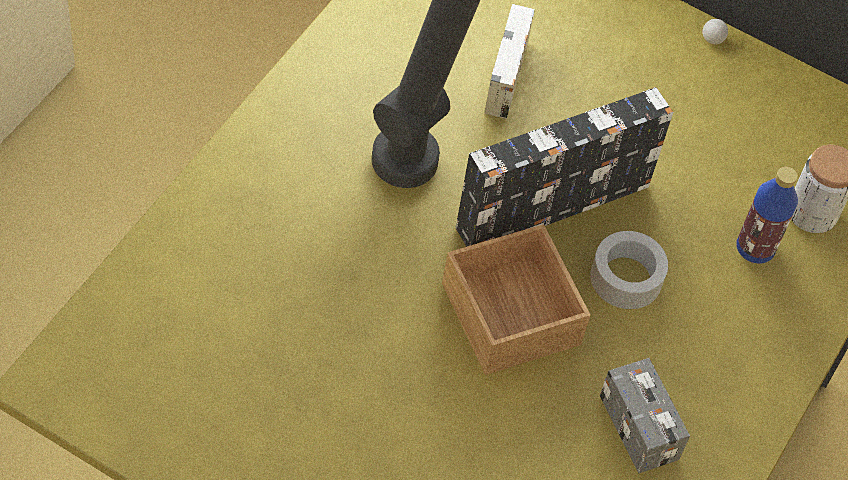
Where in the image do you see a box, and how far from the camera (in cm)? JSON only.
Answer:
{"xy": [509, 61], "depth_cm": 291.8}

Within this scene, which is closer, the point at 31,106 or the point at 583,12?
the point at 583,12

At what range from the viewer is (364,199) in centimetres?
285.3

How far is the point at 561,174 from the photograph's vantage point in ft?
9.000

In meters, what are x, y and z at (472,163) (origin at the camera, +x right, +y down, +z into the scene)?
(0.071, -0.112, 2.675)

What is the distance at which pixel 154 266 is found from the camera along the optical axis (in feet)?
9.025

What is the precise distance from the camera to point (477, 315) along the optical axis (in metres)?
2.653

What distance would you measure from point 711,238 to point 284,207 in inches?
26.45

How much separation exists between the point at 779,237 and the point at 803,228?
10.2cm

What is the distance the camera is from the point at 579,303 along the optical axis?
2.679m

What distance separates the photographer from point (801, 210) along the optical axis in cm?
286.0

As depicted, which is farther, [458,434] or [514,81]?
[514,81]

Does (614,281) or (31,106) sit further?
(31,106)

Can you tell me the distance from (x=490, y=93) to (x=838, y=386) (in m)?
1.257

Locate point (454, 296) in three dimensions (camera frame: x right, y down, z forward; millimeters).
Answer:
(46, 85, 2736)

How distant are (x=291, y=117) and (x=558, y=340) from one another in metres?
0.585

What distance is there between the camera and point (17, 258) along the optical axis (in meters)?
3.769

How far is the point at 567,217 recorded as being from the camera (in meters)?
2.866
